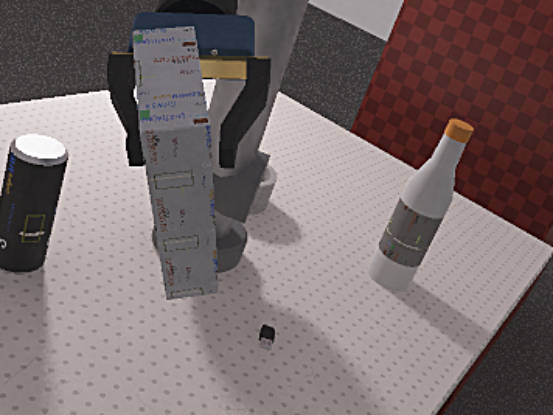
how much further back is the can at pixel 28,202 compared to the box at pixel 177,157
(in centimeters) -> Behind the box at pixel 177,157, at a greater camera distance, sits the can at pixel 28,202, by 28.6 centimetres.
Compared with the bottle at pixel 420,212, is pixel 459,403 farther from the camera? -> Yes
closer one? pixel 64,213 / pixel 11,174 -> For pixel 64,213 versus pixel 11,174, closer to the camera is pixel 11,174.
